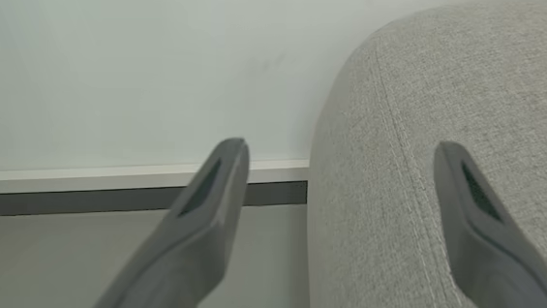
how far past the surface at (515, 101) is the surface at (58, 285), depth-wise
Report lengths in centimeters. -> roughly 35.2 centimeters
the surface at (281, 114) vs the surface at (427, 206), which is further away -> the surface at (281, 114)
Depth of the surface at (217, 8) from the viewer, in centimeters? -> roughly 46.4 centimeters
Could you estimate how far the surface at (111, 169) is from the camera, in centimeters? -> roughly 60.2 centimeters
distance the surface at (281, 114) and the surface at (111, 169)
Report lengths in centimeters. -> roughly 21.5 centimeters
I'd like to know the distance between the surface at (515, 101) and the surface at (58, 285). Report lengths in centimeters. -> roughly 51.5 centimeters
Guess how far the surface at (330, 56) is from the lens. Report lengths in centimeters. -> roughly 49.4 centimeters
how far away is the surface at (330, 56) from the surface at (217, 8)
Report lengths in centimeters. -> roughly 12.3 centimeters
